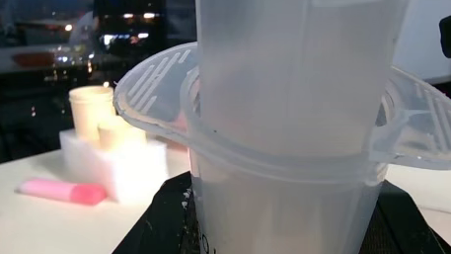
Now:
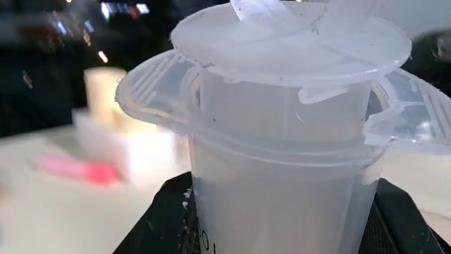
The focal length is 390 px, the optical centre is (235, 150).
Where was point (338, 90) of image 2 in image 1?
moved
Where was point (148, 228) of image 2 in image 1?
on the gripper
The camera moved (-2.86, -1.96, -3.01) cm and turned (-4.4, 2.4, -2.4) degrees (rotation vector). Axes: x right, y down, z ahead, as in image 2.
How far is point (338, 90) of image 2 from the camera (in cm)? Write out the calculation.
Same point in image 1: it moved, so can't triangulate
Depth ~ 6.1 cm
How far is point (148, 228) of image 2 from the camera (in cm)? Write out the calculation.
Same point in image 1: it moves with the camera, so can't triangulate
Depth ~ 7.0 cm
